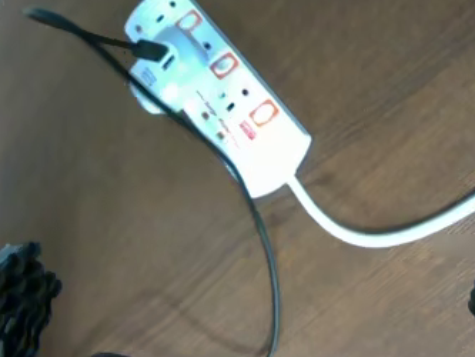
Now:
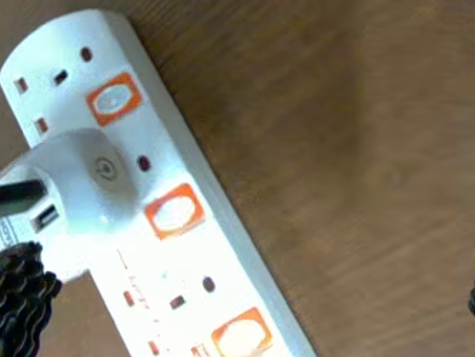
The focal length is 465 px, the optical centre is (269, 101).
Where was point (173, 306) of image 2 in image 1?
[228, 109]
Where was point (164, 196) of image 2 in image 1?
[219, 59]
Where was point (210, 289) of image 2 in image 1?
[246, 94]
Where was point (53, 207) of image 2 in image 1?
[173, 56]
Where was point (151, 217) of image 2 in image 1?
[213, 69]
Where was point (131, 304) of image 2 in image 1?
[207, 117]
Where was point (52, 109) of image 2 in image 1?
[156, 34]
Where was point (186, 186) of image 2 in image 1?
[229, 53]
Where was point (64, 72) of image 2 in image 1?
[162, 15]
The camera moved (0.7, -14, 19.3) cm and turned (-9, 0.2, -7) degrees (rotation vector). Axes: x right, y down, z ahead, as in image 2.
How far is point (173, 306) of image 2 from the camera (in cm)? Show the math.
Same point in image 1: (228, 109)
Lens distortion: small
Without the rotation = (228, 109) rotated by (9, -0.2, 7) degrees = (230, 30)
Parallax in y = 30 - 306 = -276 px
Pixels from centre = 30 - 101 = -71 px
Depth = (focal length * move down - pixels from centre * move ahead) / parallax = (465 * (-14) - (-71) * 19.3) / (-276) = (-6510 - (-1370.3)) / (-276) = -5139.7 / (-276) = 18.6 cm
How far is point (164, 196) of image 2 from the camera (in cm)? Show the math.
Same point in image 1: (219, 59)
Lens distortion: small
Without the rotation = (219, 59) rotated by (9, -0.2, 7) degrees = (226, -22)
Parallax in y = -22 - 196 = -218 px
Pixels from centre = -22 - 101 = -123 px
Depth = (focal length * move down - pixels from centre * move ahead) / parallax = (465 * (-14) - (-123) * 19.3) / (-218) = (-6510 - (-2373.9)) / (-218) = -4136.1 / (-218) = 19.0 cm
